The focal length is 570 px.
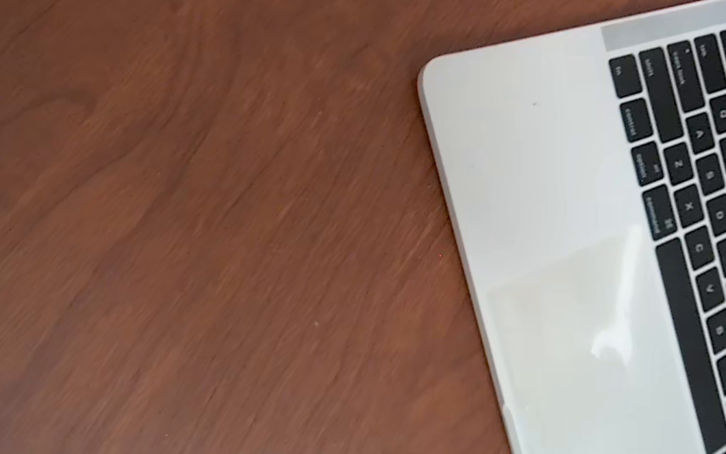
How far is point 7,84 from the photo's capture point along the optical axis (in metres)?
0.18

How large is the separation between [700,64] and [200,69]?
23.0 cm

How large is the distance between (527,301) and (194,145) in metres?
0.14

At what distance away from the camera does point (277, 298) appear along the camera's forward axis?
0.20 metres

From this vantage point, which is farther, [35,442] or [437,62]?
[437,62]

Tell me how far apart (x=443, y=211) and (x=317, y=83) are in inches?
2.55

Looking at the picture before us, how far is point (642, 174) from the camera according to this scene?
0.806 feet

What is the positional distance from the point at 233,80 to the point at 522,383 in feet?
0.50

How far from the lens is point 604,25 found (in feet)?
0.79

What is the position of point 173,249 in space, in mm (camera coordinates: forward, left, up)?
(189, 59, -6)

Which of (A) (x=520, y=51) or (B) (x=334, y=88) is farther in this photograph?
(A) (x=520, y=51)

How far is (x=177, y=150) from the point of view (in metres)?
0.19

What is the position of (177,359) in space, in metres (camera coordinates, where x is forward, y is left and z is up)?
(0.189, 0.057, -0.038)

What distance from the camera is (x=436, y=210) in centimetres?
21.7

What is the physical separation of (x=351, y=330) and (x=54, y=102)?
11.6cm

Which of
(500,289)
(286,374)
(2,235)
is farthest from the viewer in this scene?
(500,289)

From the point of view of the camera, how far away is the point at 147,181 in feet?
0.61

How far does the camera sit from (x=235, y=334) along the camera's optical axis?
19.5 cm

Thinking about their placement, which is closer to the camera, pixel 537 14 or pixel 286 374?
pixel 286 374

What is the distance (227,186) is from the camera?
0.19 m

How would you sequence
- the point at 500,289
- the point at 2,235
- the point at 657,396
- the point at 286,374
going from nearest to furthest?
the point at 2,235 < the point at 286,374 < the point at 500,289 < the point at 657,396

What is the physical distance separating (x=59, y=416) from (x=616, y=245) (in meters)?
0.21

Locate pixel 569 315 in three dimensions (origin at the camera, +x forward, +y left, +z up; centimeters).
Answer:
(23.3, -8.6, -3.4)
